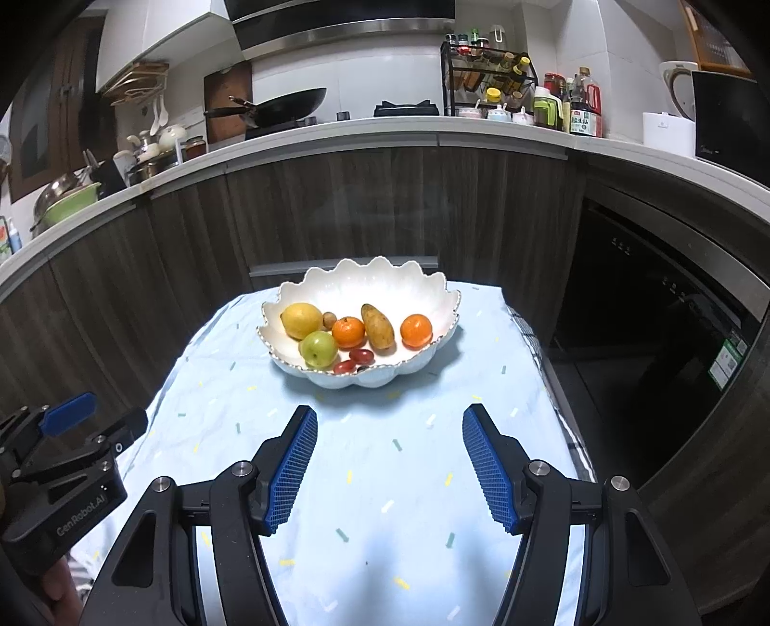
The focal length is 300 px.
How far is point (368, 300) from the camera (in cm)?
50.6
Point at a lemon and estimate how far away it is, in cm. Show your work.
Position in the image: (301, 320)
Endpoints: (284, 329), (318, 309)
Span in pixels = sqrt((318 - 284)**2 + (329 - 309)**2) = 39 px
Real span ~ 5.7 cm
Distance = focal length * real span / span in pixels = 300 * 5.7 / 39 = 43.8 cm
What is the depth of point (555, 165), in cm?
59.4
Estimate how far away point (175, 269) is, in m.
0.845
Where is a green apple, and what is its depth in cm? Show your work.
Position in the image: (319, 349)
Endpoints: (305, 361), (333, 338)
Span in pixels = sqrt((333 - 305)**2 + (361 - 338)**2) = 36 px
Real span ~ 4.7 cm
Distance = focal length * real span / span in pixels = 300 * 4.7 / 36 = 39.2 cm
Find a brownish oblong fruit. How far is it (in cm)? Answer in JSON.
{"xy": [378, 326], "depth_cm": 38.4}
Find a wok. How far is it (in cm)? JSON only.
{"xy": [284, 106], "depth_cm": 70.6}
